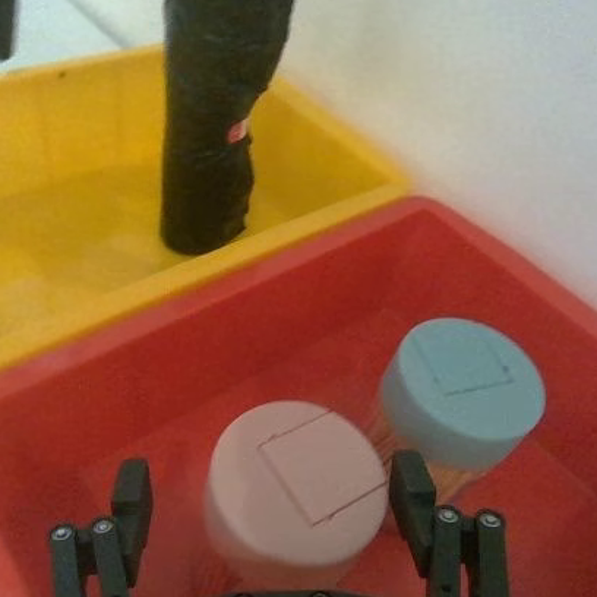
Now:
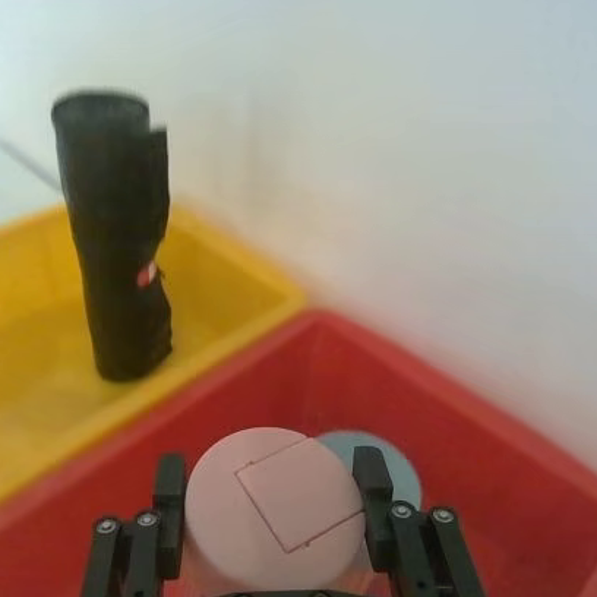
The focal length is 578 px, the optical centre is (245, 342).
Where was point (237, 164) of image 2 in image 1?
[349, 23]
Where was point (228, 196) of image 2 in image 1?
[330, 62]
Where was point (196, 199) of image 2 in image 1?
[290, 63]
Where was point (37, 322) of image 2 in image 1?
[98, 175]
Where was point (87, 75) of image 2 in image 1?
out of view
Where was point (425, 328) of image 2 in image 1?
[534, 237]
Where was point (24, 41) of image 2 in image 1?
out of view
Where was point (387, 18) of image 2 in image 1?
out of view
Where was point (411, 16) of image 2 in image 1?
out of view
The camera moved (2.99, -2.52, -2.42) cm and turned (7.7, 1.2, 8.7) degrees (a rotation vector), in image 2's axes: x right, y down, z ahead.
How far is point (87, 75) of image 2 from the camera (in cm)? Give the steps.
In image 1: out of view, so can't triangulate
Estimated depth ~ 41.8 cm
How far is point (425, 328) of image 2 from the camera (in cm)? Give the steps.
In image 1: (534, 237)
Lens distortion: small
Without the rotation = (534, 237) rotated by (-7.7, -1.2, -8.7) degrees = (501, 276)
Parallax in x = 501 - 425 = 76 px
Pixels from centre = 501 - 245 = 256 px
Depth = (focal length * move right - pixels from centre * move ahead) / parallax = (578 * 2.99 - 256 * (-2.42)) / 76 = (1728.22 - (-619.52)) / 76 = 2347.74 / 76 = 30.9 cm
